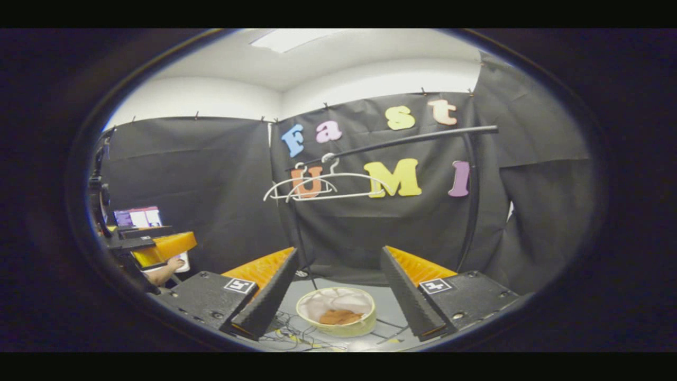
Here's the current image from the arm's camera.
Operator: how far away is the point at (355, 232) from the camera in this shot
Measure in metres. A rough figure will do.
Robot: 1.25m.
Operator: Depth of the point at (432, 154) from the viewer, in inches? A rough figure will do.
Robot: 32in.
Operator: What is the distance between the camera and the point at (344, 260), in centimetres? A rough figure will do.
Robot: 136cm.
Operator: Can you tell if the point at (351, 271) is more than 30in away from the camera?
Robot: Yep.
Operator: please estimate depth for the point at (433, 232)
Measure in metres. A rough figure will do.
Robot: 0.93m.
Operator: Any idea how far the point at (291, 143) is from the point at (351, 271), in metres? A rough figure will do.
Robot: 1.39m.
